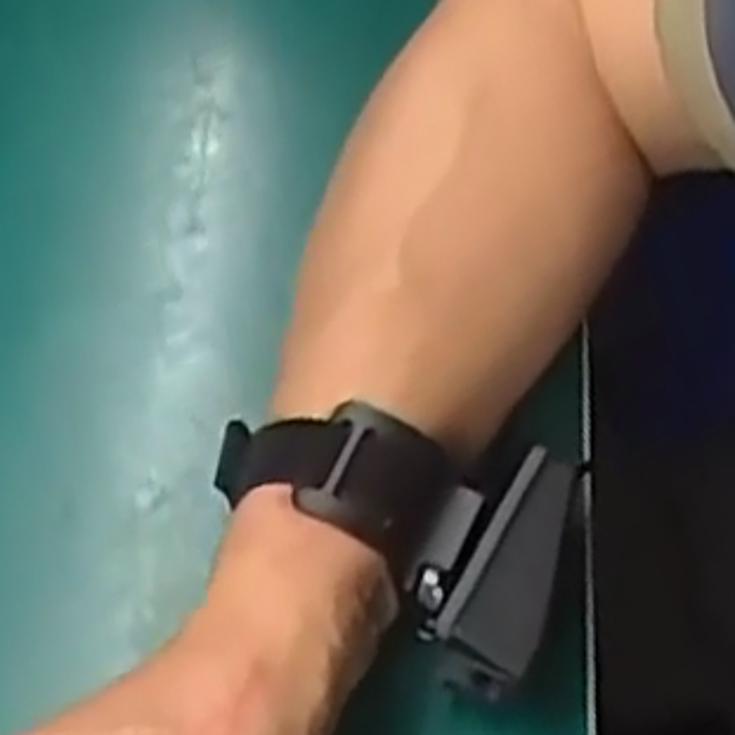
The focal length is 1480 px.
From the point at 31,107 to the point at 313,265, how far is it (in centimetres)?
17.7

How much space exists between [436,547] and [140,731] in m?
0.099

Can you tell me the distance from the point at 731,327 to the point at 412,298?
2.095ft

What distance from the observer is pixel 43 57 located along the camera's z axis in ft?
1.824

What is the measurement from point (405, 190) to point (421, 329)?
4.2 centimetres

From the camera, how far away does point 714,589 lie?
43.49 inches

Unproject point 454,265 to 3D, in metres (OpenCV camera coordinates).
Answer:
(0.025, -0.029, 0.428)

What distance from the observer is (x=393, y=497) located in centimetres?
39.8

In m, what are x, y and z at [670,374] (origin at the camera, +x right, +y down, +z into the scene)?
(0.198, 0.005, 1.003)

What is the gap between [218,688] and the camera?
0.370 metres

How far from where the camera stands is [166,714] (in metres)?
0.361

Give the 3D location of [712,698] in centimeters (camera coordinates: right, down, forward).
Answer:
(25.7, 24.8, 113.5)

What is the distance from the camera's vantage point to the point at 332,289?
0.426 m

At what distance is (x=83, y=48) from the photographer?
0.561 m

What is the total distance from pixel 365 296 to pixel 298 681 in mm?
113

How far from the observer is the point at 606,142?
1.459ft

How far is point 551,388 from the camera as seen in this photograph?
470mm

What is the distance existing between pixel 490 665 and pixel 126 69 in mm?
289
